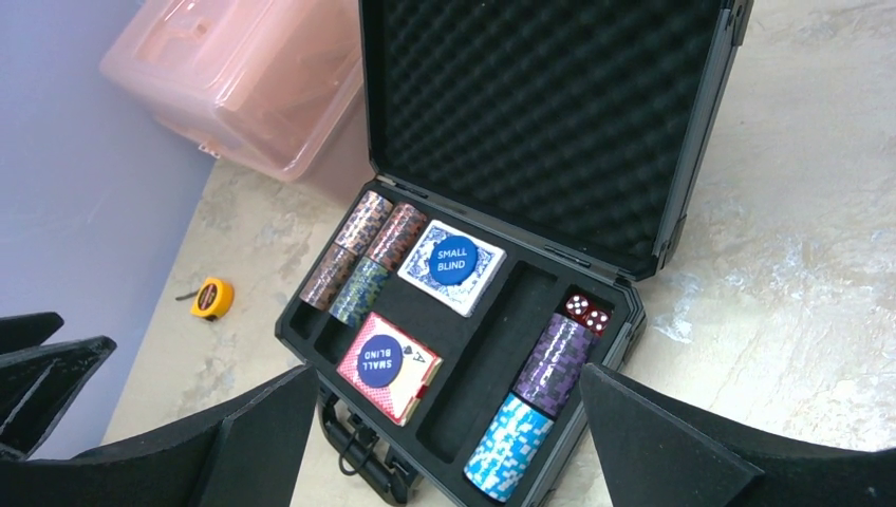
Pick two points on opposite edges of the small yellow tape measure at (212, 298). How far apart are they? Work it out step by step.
True size ≈ 6.9 cm
Edge pixels: (191, 312), (232, 286)
Apparent size = √((232 − 191)² + (312 − 286)²) = 49 px
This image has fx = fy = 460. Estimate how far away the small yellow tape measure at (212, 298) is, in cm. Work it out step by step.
Distance from the camera = focal length × true size / apparent size = 460 × 6.9 / 49 = 64.8 cm
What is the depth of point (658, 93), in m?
0.30
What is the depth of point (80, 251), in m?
0.67
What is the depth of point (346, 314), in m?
0.45
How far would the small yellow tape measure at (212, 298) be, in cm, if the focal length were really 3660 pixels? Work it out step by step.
Distance from the camera = focal length × true size / apparent size = 3660 × 6.9 / 49 = 515.4 cm
